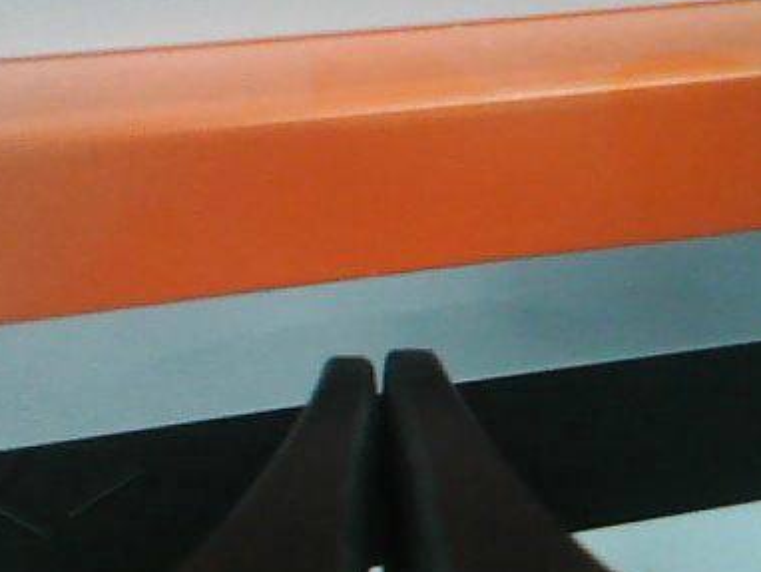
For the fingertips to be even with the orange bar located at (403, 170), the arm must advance 1.0 centimeters.
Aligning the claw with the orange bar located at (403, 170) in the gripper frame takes 0.3 centimeters to the right and 2.9 centimeters up.
